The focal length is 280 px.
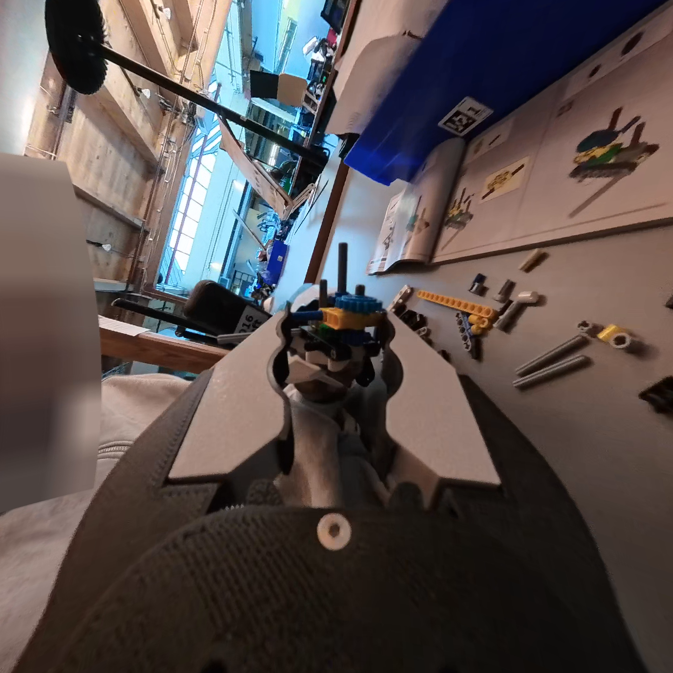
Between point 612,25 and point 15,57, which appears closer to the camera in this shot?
point 612,25

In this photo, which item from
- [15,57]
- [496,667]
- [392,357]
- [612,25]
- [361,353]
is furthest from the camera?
[15,57]

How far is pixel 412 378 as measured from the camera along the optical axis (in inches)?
3.54

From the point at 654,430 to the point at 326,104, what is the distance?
314.3 centimetres

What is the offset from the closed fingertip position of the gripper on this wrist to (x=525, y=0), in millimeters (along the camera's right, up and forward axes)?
(109, 179, 10)

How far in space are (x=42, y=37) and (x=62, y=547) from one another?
3.032 meters

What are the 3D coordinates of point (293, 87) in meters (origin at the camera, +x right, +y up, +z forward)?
(-0.362, 2.101, 2.382)

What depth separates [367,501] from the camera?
243 millimetres

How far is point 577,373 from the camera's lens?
0.145 meters

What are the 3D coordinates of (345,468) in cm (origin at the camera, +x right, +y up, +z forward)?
(0.8, -12.6, 26.9)

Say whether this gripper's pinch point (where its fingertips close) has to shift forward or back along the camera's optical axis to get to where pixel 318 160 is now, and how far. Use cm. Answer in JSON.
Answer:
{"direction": "forward", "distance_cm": 152.5}

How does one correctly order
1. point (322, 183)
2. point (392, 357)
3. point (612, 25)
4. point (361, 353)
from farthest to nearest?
point (322, 183)
point (612, 25)
point (361, 353)
point (392, 357)

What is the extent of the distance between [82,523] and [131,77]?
6.327 m

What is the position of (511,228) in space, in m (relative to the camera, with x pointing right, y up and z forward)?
(0.128, 0.079, 0.206)

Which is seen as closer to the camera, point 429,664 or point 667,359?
point 429,664

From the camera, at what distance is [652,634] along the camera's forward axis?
0.331ft

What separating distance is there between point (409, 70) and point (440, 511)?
11.55 inches

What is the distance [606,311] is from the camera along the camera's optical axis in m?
0.140

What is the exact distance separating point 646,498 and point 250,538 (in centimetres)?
15.3

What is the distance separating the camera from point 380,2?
0.194 meters

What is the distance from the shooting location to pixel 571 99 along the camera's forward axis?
189mm

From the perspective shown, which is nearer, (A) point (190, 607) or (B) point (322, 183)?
(A) point (190, 607)

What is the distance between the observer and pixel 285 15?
497.8 centimetres

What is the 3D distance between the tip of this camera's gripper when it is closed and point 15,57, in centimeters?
292.4

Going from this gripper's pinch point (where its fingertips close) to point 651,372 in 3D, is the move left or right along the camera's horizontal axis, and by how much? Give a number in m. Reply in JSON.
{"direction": "right", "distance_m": 0.133}

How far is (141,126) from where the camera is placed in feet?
15.168

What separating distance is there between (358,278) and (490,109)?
0.293 m
